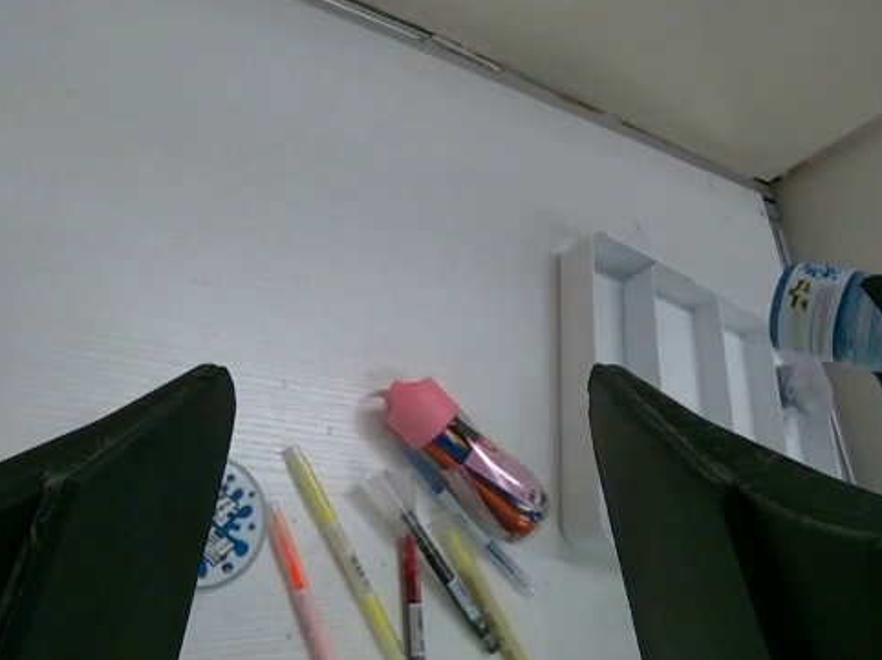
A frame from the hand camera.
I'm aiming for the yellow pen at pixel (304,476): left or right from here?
In the photo, the yellow pen at pixel (304,476) is found to the left of the gripper.
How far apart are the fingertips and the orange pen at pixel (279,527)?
Measured at the fingertips, my distance to the orange pen at pixel (279,527) is 30.0 centimeters.
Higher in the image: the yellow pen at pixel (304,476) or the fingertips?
In the image, the fingertips appear higher than the yellow pen at pixel (304,476).
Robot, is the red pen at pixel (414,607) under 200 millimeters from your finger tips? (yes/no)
No.
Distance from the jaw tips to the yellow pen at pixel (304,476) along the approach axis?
Looking down the gripper's axis, the fingertips are behind the yellow pen at pixel (304,476) by 10.8 centimeters.
